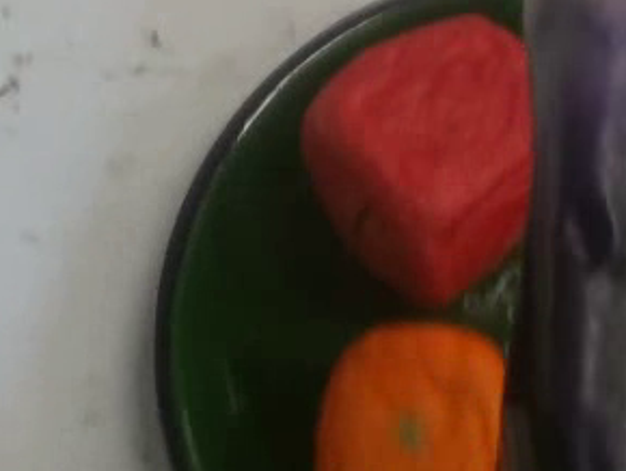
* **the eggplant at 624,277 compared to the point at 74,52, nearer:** The eggplant at 624,277
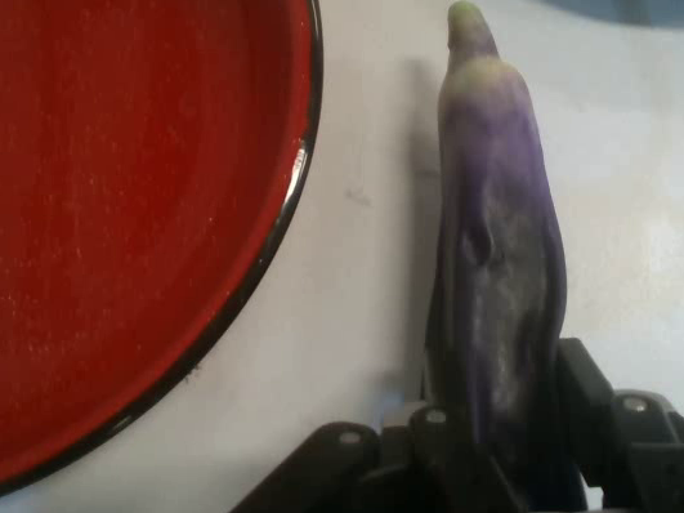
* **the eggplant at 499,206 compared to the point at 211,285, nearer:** The eggplant at 499,206
